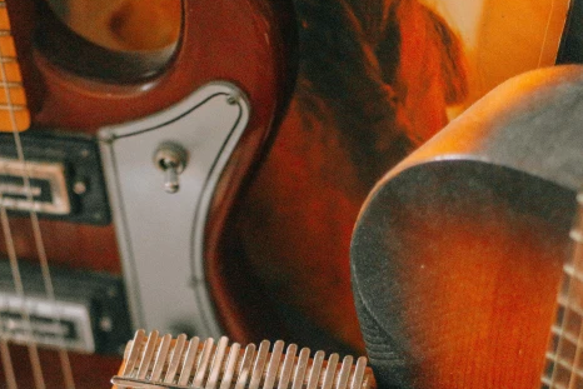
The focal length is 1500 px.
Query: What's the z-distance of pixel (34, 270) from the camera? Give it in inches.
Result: 35.8
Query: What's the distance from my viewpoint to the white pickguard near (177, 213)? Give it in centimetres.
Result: 84.2
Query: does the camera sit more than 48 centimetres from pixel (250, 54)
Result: yes
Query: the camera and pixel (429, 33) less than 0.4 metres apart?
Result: no
